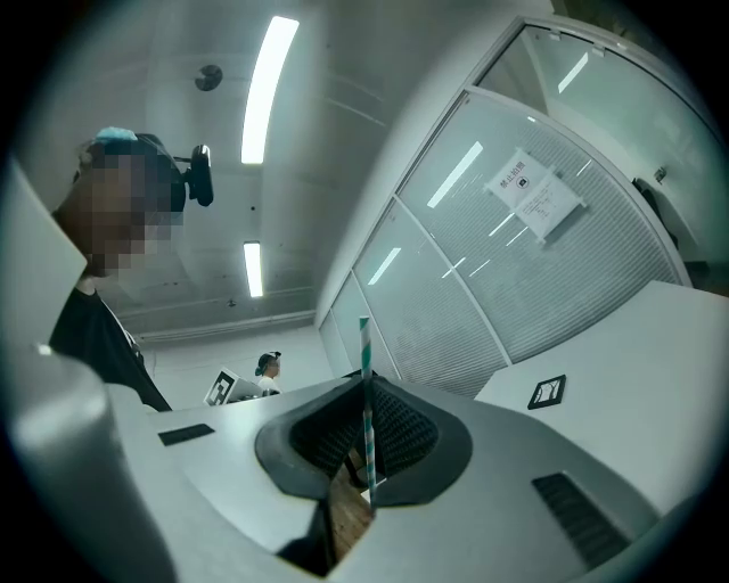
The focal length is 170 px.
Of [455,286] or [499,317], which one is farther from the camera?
[455,286]

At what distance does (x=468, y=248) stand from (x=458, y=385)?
100.6cm

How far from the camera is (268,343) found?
3276mm

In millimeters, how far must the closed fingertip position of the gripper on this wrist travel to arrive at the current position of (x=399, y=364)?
1739

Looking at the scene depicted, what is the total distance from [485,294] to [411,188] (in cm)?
102.8

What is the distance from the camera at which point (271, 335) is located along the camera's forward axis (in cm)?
339.6

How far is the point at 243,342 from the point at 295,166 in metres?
3.412

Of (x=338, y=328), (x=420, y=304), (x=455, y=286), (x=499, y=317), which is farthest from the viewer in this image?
(x=338, y=328)

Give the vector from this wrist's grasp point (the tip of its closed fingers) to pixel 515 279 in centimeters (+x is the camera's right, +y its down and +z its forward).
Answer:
(84.8, -12.7, 69.4)

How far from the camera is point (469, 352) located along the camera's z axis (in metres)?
1.057

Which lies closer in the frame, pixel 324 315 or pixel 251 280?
pixel 251 280

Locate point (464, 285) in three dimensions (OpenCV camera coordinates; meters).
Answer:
(0.645, -0.048, 1.058)

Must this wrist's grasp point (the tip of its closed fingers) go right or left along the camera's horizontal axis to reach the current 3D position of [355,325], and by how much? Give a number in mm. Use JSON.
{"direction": "left", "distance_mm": 143}

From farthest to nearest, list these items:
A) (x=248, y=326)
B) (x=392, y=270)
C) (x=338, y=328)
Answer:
(x=248, y=326), (x=338, y=328), (x=392, y=270)

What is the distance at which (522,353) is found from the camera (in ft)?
2.540

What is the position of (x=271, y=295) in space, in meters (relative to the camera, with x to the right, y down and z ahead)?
(-2.003, 0.063, 3.356)

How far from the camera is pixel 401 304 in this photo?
1.572 metres

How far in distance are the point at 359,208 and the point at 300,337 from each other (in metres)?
2.912

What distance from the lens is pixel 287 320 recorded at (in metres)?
3.590

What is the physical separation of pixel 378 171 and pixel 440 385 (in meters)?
2.113

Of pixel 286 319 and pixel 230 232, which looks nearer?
pixel 230 232

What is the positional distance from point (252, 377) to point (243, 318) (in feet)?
4.653

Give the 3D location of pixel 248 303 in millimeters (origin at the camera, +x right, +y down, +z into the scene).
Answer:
(-2541, 236, 3289)

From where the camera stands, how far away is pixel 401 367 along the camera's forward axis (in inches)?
64.86

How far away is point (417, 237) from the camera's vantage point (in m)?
1.333

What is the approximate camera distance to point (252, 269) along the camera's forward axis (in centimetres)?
209.5

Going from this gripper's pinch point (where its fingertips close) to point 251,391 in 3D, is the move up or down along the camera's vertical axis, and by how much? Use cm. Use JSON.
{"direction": "down", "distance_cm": 8.7}
